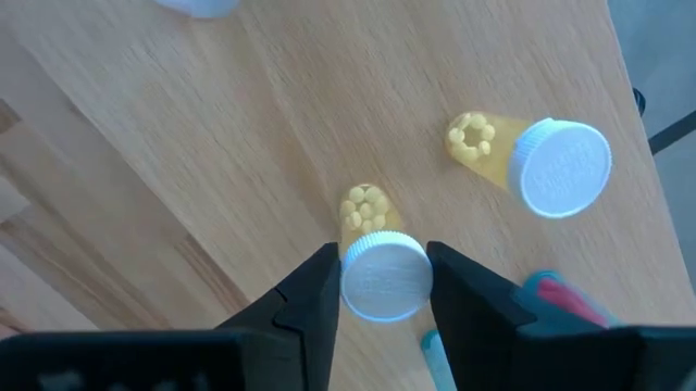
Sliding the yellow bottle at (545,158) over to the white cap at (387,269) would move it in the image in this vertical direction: down.
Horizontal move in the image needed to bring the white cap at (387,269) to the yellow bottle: right.
